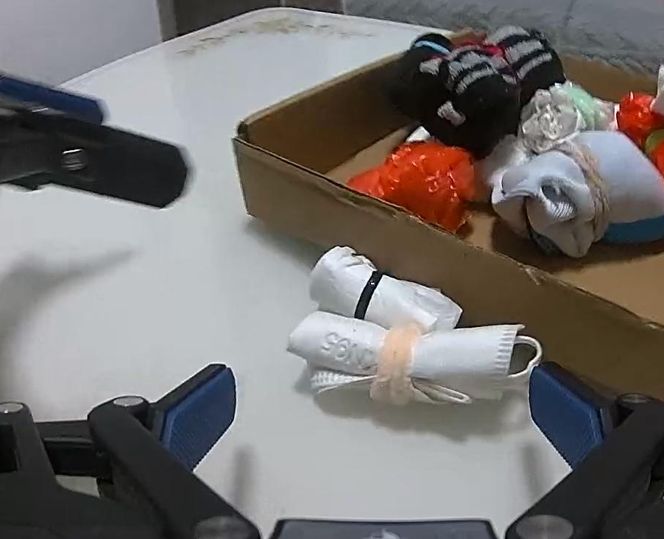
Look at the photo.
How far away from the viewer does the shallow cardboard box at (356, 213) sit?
20.6cm.
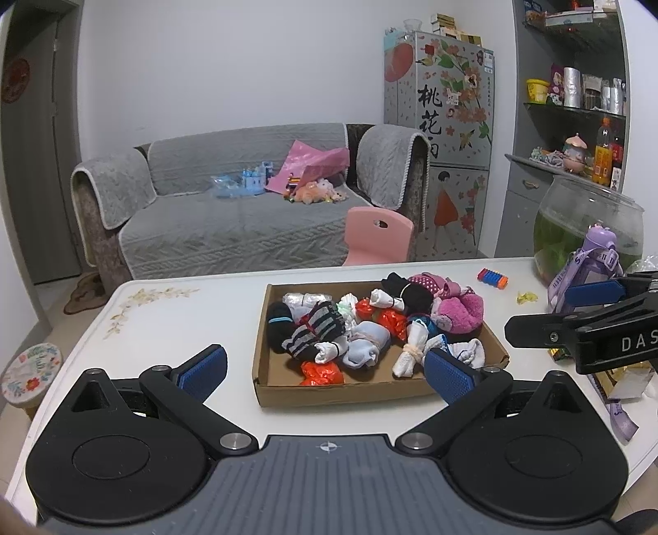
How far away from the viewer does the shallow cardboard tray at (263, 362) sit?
37.4cm.
